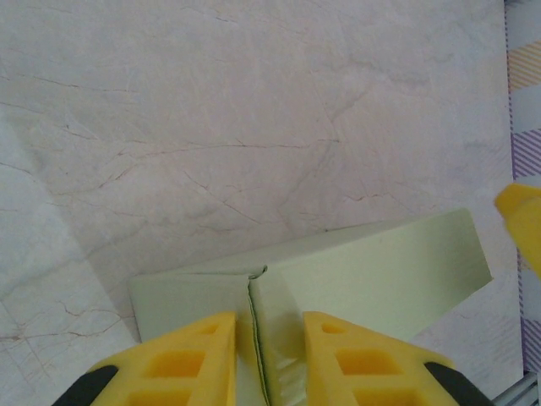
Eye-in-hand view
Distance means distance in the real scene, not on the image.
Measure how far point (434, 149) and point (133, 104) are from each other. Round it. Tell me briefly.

Estimated: 34 centimeters.

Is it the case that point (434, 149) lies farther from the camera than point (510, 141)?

No.

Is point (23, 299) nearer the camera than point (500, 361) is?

Yes.

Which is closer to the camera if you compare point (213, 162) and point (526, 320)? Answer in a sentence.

Point (213, 162) is closer to the camera.

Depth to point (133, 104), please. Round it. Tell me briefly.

Maybe 17 centimeters.

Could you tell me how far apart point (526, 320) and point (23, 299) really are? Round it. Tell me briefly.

Looks like 72 centimeters.

